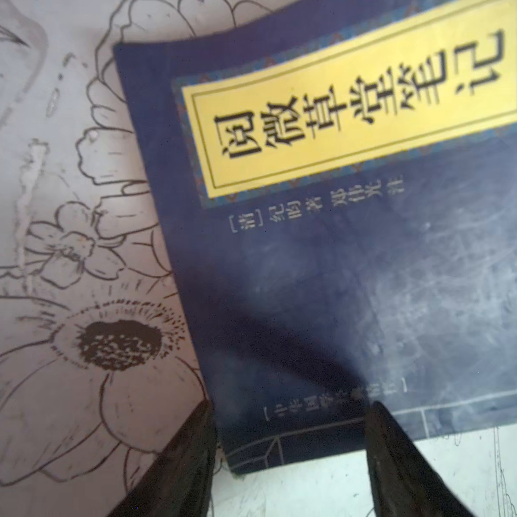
Sorting the image centre and the top book by x ascending, which comes first, the object or the centre? The centre.
Suppose the top book is slid to the right in the camera's view while the gripper stays still. Relative to the gripper, is the top book moving away from it or toward it? Away from it.
